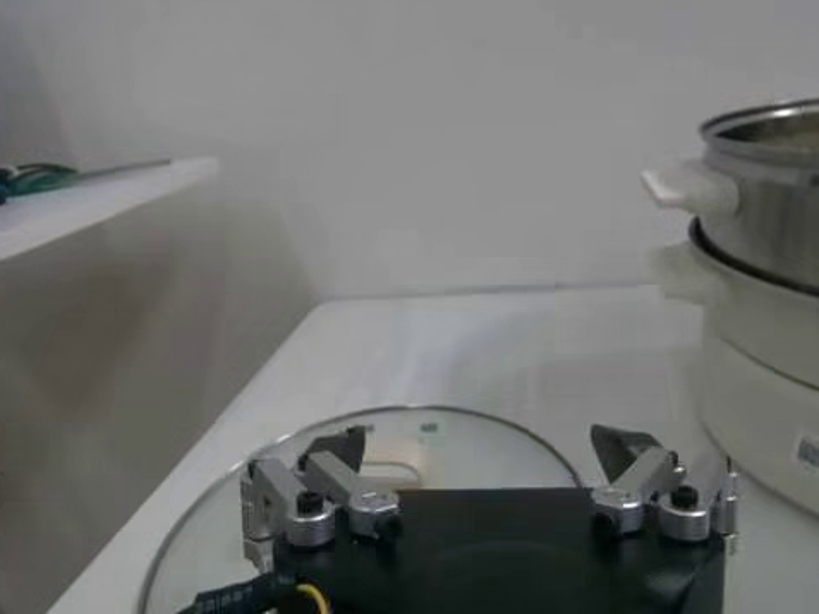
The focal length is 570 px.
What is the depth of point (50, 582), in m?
1.095
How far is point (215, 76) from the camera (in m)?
0.675
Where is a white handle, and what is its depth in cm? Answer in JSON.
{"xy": [691, 187], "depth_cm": 33.8}
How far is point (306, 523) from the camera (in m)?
0.157
